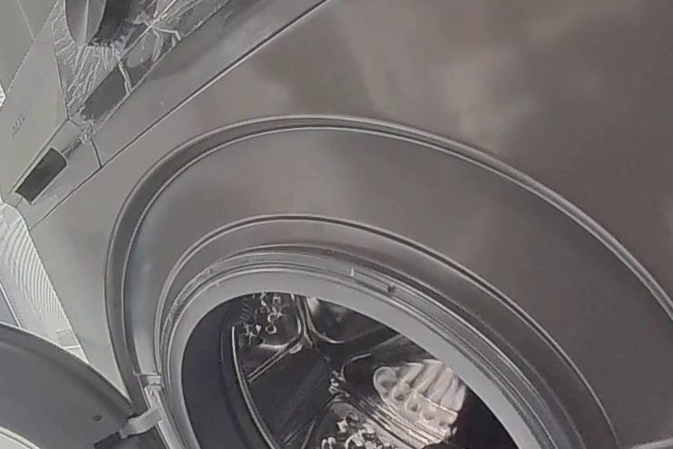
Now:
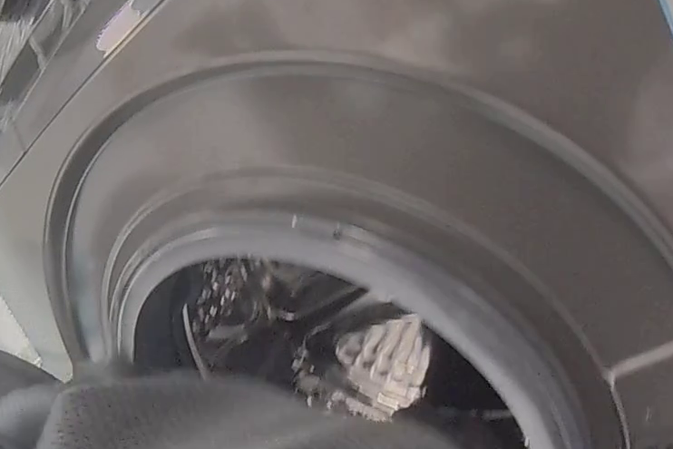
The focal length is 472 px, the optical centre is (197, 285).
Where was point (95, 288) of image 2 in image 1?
[150, 293]
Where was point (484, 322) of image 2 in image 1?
[516, 388]
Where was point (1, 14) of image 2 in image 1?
[93, 38]
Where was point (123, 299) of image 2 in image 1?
[178, 317]
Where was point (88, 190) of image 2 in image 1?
[157, 209]
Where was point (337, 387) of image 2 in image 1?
[370, 417]
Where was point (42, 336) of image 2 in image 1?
[89, 330]
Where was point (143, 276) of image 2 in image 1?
[200, 299]
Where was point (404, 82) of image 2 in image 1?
[470, 162]
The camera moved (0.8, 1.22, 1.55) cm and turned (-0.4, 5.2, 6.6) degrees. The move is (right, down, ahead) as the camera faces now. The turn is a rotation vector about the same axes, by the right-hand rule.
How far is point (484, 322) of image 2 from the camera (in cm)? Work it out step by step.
Match in image 1: (516, 388)
Lens distortion: too large to triangulate
Depth ≈ 16.4 cm
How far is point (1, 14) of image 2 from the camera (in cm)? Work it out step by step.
Match in image 1: (93, 38)
Lens distortion: too large to triangulate
Depth ≈ 21.2 cm
